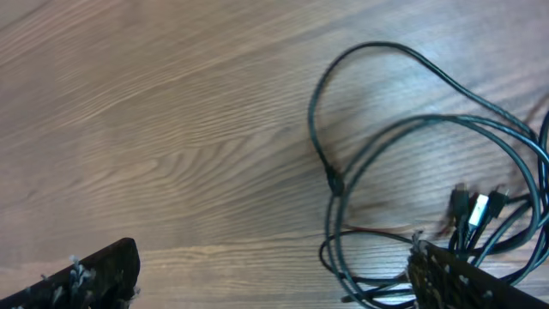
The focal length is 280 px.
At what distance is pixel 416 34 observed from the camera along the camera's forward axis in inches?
10.13

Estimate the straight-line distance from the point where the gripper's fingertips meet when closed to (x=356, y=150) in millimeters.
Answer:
212

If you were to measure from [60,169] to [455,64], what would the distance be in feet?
1.757

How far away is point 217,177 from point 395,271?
0.732 ft

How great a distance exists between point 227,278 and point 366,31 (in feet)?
1.070

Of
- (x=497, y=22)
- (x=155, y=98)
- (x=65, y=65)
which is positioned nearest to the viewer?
(x=497, y=22)

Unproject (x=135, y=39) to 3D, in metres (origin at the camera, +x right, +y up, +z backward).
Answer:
(-0.179, 0.148, -0.354)

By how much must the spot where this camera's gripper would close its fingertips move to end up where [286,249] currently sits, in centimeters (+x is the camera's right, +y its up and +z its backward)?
(1.3, -7.6, -22.9)

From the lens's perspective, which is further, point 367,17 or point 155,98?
point 155,98

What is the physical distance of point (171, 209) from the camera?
368 mm

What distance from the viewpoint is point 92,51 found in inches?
14.93

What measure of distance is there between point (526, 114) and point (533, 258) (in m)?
0.129

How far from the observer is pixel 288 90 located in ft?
0.987

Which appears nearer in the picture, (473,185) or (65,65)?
(473,185)

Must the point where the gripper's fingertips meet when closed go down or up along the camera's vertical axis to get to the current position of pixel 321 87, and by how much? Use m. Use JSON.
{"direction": "up", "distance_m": 0.103}

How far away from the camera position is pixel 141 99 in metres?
0.362

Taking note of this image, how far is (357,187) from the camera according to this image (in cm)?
29.0

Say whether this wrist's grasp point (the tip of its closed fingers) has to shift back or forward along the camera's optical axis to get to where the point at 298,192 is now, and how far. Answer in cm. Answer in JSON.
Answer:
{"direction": "forward", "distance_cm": 21.6}

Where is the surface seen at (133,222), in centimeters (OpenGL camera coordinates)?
(-20.1, -9.6, -39.2)

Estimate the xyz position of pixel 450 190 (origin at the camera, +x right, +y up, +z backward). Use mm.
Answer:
(167, -34, -263)

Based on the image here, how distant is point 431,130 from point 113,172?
402 millimetres

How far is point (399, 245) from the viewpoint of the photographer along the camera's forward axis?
0.931 feet

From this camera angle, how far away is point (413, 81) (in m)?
0.262

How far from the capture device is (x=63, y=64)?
398mm

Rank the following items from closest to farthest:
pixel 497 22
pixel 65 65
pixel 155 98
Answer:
pixel 497 22, pixel 155 98, pixel 65 65

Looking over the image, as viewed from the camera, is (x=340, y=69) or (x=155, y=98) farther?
(x=155, y=98)

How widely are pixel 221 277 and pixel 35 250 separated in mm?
356
